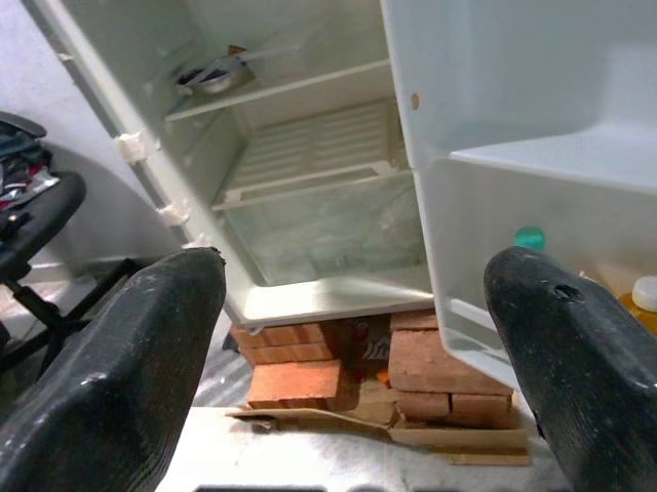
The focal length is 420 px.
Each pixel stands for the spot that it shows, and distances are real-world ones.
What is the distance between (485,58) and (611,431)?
14.86 inches

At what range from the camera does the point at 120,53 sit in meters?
0.58

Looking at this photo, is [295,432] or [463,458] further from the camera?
[295,432]

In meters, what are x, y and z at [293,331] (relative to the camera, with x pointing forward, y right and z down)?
(0.849, -0.076, 0.175)

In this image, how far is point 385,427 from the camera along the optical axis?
2.543 ft

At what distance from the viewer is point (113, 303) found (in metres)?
0.07

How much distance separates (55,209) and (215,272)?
1067 mm

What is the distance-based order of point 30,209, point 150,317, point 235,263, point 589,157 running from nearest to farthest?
1. point 150,317
2. point 589,157
3. point 235,263
4. point 30,209

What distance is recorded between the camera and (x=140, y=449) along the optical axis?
0.202 feet

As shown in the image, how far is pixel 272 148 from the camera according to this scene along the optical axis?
815mm

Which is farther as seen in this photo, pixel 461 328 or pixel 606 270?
pixel 461 328

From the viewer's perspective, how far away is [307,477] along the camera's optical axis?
0.79m

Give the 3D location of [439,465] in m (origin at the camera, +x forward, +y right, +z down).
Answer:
(0.746, 0.195, 0.396)

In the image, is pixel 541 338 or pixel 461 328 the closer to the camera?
pixel 541 338

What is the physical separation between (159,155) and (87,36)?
6.74 inches

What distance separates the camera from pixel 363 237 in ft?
2.53

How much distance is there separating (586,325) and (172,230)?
0.68m

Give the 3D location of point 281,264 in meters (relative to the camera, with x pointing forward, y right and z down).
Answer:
(0.834, -0.097, 0.039)

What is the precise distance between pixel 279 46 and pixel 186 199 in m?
0.28

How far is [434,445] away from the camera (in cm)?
75.0

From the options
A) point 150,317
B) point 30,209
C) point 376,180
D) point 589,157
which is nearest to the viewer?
point 150,317

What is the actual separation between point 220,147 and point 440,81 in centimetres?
53.1

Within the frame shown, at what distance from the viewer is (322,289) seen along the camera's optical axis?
825 mm
